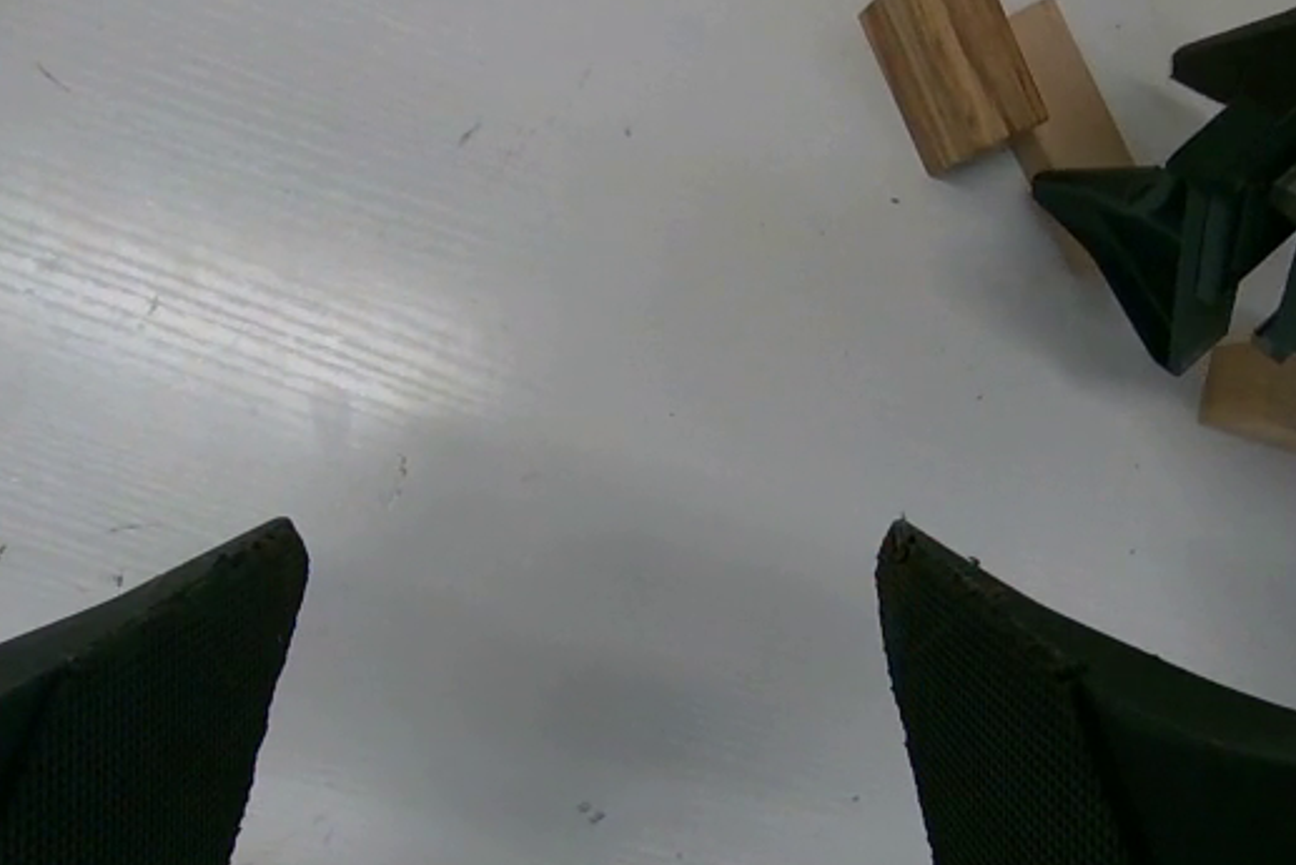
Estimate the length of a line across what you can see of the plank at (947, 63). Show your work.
True span: about 3.9 cm
Opposite edges: (892, 88), (1012, 35)
Span in pixels = sqrt((1012 - 892)^2 + (88 - 35)^2) = 131 px
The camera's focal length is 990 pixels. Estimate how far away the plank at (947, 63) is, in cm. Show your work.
Depth = focal length * true span / span in pixels = 990 * 3.9 / 131 = 29.5 cm
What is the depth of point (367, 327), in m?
0.291
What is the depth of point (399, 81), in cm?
29.4
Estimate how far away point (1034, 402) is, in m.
0.337
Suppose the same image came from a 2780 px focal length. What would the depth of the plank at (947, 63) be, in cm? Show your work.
Depth = focal length * true span / span in pixels = 2780 * 3.9 / 131 = 82.8 cm
